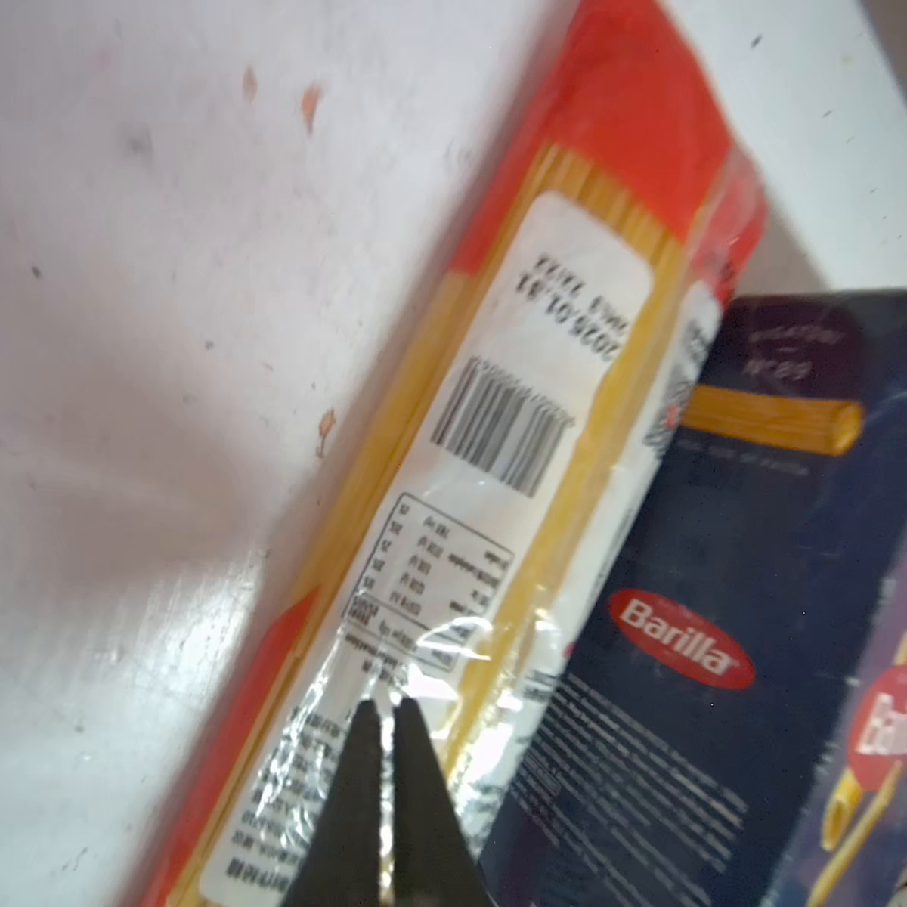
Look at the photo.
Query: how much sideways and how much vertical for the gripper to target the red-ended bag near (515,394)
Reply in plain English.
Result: The offset is 3.1 centimetres right and 4.7 centimetres up.
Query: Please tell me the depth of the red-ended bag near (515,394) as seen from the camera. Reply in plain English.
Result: Roughly 11.3 centimetres.
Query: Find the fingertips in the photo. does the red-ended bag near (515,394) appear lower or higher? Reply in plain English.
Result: The red-ended bag near (515,394) is higher in the photo.
